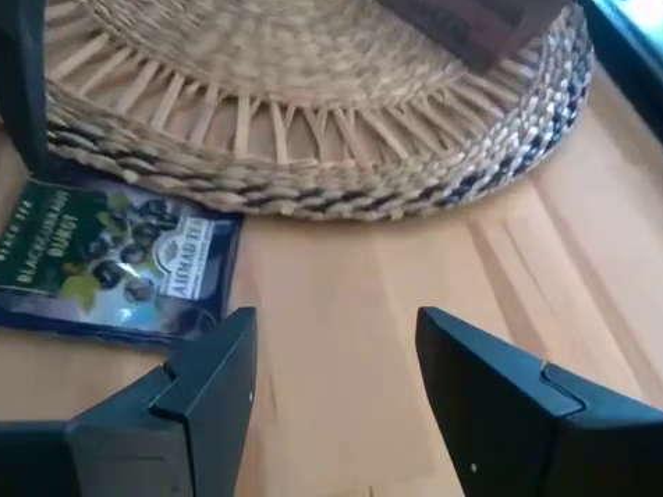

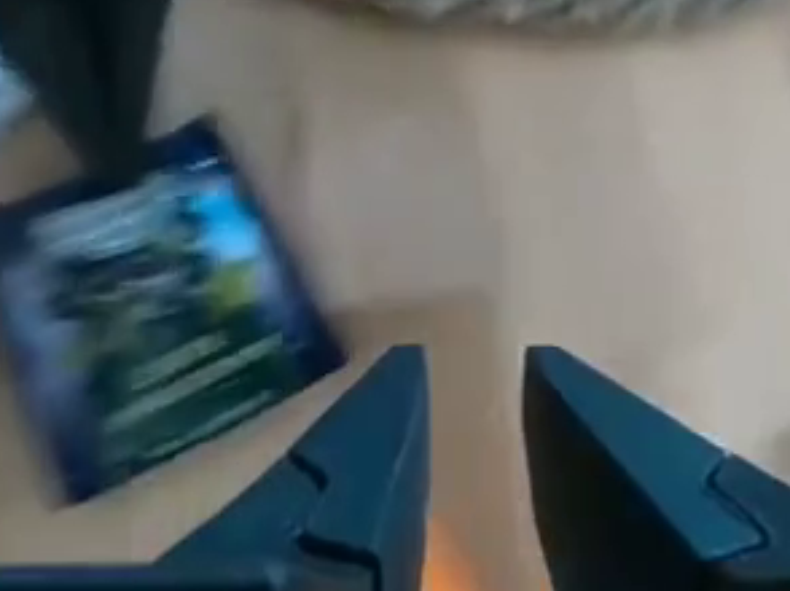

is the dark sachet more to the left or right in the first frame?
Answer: Left
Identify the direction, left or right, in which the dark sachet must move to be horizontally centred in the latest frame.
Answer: Right
